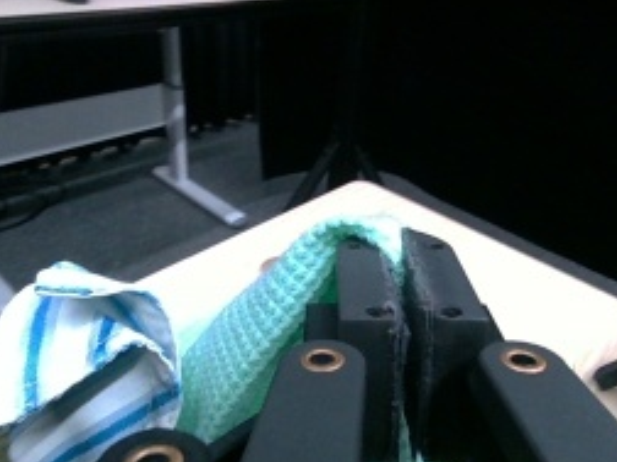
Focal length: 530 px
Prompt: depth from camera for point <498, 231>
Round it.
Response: 173 centimetres

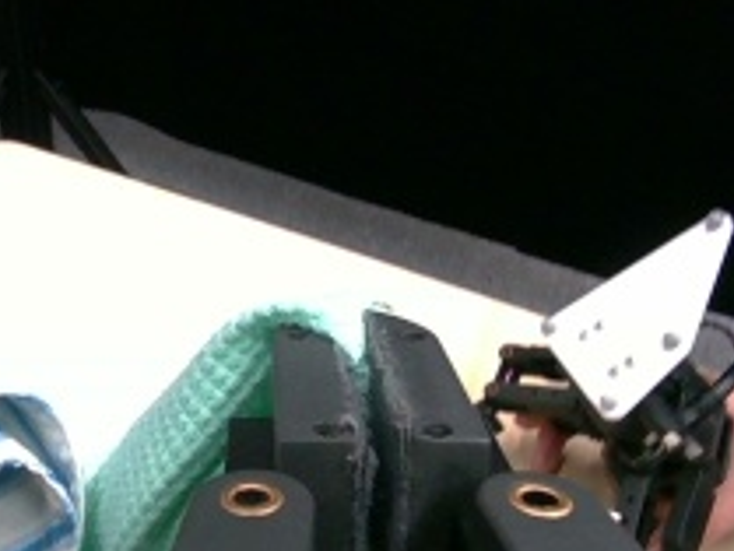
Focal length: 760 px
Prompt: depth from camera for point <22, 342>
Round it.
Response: 42 centimetres

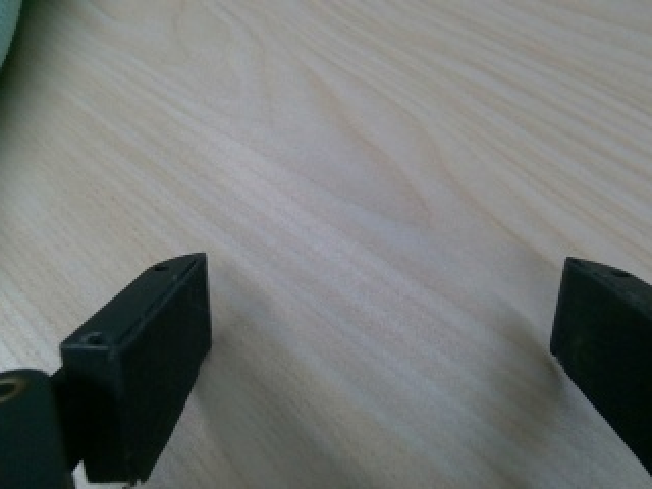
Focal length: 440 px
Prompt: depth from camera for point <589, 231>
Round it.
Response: 12 centimetres

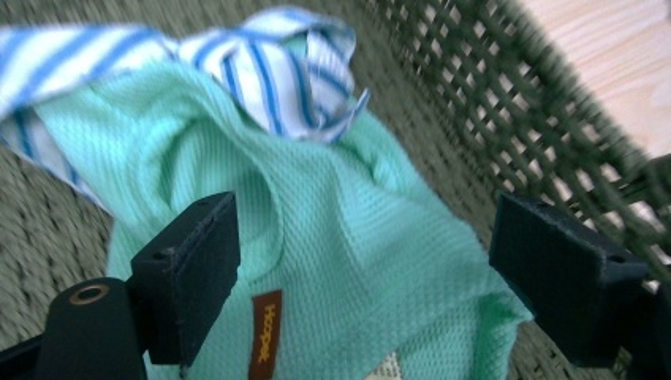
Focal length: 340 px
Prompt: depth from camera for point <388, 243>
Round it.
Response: 12 centimetres

